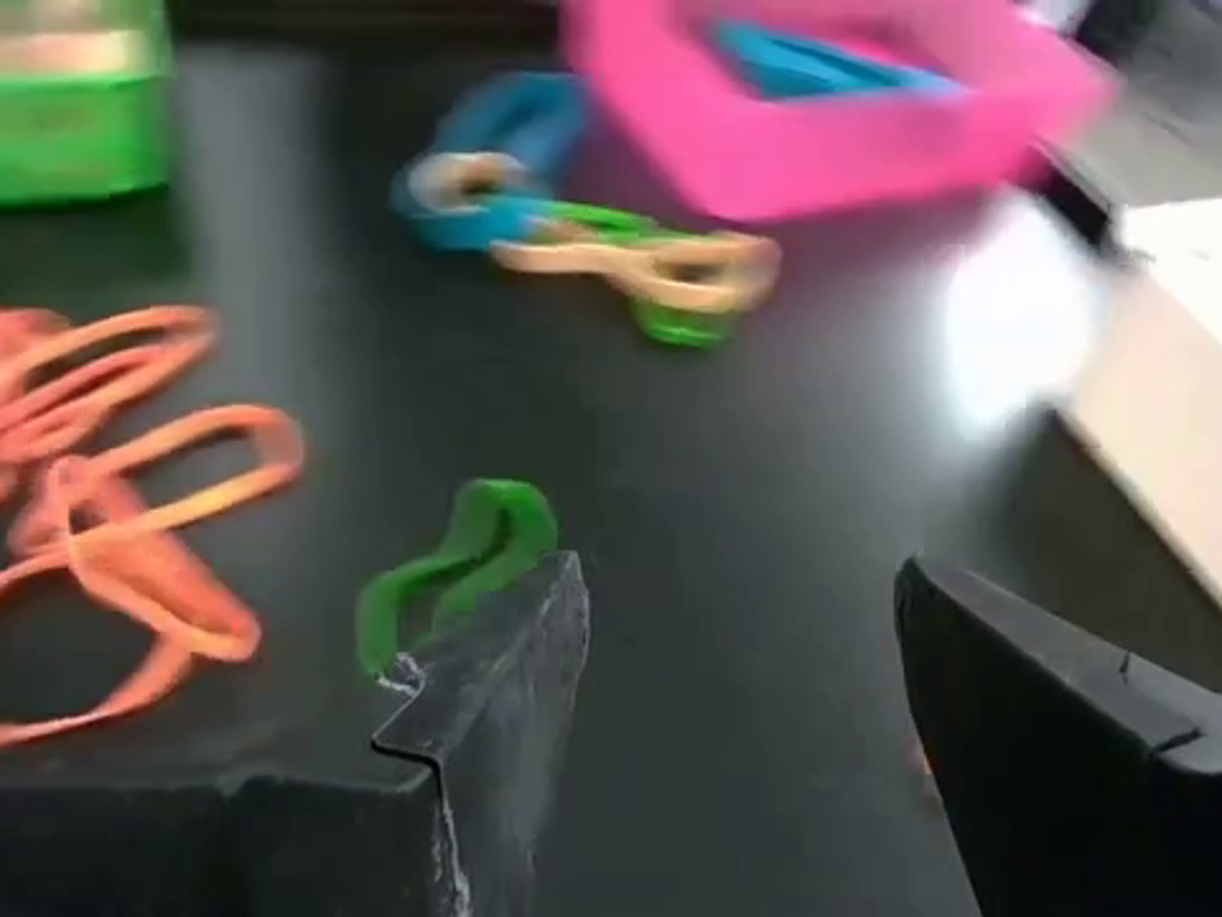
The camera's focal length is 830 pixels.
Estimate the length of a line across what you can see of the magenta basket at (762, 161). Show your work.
Actual size ≈ 27.8 cm
Edges: (607, 110), (1098, 110)
Size in the image = 1098 - 607 = 491 px
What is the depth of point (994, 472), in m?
0.339
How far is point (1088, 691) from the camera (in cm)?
6.8
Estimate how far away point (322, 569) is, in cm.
25.2
